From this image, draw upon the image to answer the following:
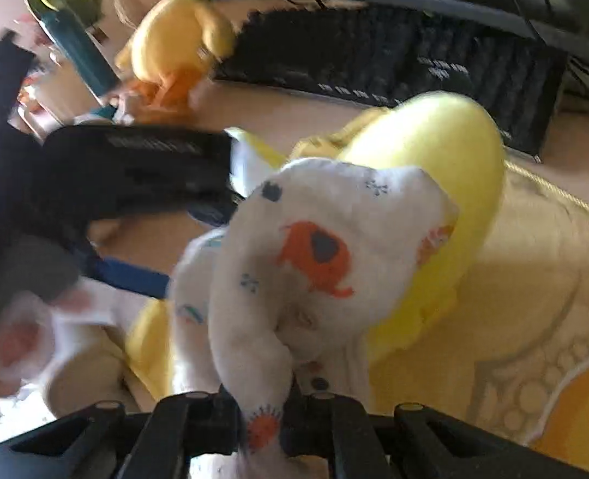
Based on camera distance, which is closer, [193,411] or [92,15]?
[193,411]

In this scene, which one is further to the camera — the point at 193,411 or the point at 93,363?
the point at 93,363

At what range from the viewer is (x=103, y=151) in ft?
0.500

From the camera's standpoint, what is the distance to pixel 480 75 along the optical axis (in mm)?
315

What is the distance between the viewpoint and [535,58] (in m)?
0.290

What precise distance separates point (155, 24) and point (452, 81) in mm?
355

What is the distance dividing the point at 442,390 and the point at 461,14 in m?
0.301

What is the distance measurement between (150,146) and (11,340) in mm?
111

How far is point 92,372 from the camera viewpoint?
27.5 centimetres

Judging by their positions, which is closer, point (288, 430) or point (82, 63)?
point (288, 430)

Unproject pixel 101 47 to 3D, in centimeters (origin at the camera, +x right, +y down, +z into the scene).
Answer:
(-38.8, -41.4, 71.6)

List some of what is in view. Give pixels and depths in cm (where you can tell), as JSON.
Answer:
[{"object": "white baby cloth", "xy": [310, 264], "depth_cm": 11.3}, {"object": "banana plush", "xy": [436, 155]}, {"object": "yellow duck plush", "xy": [180, 34], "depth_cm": 44.5}]

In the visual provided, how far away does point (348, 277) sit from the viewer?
11.4 centimetres

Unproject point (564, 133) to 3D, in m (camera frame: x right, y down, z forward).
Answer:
(0.240, -0.099, 0.295)

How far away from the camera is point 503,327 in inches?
8.87

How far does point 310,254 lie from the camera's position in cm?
11.3

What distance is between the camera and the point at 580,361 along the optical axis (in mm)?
195

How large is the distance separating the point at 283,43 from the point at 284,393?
0.457 metres
